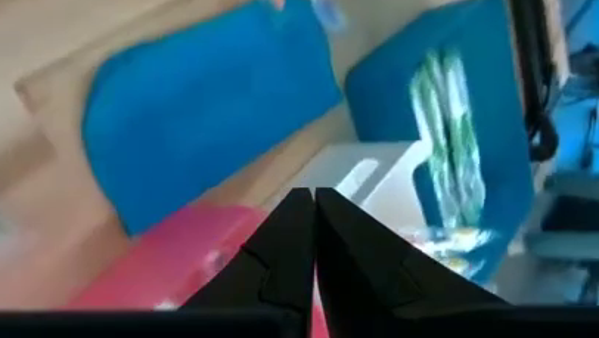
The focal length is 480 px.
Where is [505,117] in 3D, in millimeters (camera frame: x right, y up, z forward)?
(219, 56, 520)

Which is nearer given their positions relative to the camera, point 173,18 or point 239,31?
point 173,18

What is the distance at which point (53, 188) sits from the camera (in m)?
0.24

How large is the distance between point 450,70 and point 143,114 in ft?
1.07

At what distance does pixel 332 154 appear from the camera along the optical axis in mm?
376

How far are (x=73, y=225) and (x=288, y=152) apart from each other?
162mm

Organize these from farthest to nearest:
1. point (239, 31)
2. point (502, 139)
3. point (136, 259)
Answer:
1. point (502, 139)
2. point (239, 31)
3. point (136, 259)

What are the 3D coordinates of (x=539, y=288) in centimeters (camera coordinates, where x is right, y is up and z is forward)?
(157.3, -78.0, 329.6)

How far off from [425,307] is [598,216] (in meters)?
3.65

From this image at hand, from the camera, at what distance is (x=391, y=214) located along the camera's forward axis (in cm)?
40.4

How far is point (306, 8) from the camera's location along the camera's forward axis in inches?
13.91

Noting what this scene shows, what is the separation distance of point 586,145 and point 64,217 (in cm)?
403.9

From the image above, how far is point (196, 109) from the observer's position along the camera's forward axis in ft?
0.98

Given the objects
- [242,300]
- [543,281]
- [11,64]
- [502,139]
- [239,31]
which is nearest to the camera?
[242,300]

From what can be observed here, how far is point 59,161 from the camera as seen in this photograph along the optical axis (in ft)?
0.80

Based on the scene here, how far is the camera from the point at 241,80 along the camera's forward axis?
320mm

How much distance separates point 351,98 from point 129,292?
0.24m

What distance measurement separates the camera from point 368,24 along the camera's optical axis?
1.357 feet

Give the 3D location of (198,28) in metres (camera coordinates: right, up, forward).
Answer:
(-0.063, 0.087, 0.291)

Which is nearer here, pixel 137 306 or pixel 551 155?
pixel 137 306

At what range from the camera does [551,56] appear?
711 millimetres

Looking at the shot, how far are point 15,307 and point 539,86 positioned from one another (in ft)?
2.21
